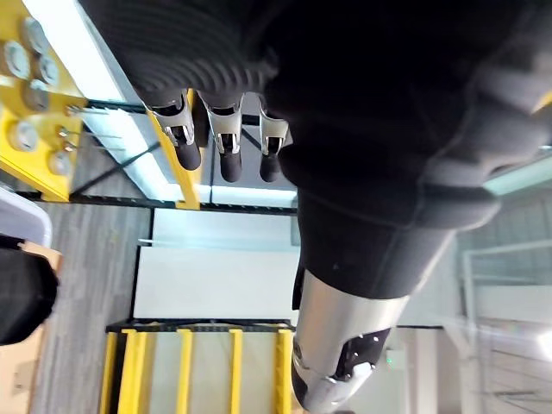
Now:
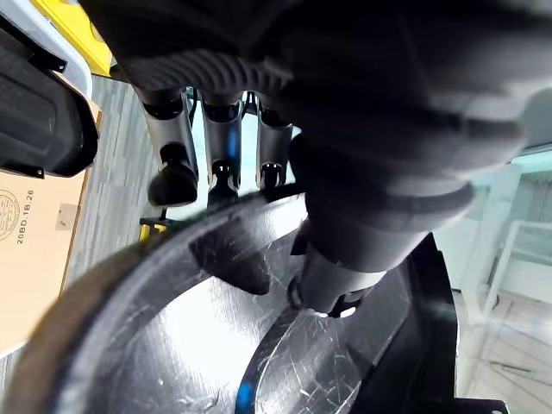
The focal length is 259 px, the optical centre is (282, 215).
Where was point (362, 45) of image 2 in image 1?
on the gripper
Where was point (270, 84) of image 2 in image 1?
on the gripper
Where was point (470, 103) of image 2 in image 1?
moved
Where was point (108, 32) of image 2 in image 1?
on the gripper
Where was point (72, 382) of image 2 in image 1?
out of view
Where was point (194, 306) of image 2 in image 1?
out of view
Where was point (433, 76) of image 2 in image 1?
on the gripper
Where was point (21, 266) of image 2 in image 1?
out of view
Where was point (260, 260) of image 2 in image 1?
out of view
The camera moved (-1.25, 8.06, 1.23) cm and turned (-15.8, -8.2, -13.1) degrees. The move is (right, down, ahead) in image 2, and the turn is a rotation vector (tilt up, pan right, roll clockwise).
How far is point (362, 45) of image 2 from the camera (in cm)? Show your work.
Match in image 1: it moves with the camera, so can't triangulate
Estimated depth: about 5.3 cm
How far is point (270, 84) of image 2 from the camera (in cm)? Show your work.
Match in image 1: it moves with the camera, so can't triangulate
Estimated depth: about 7.0 cm
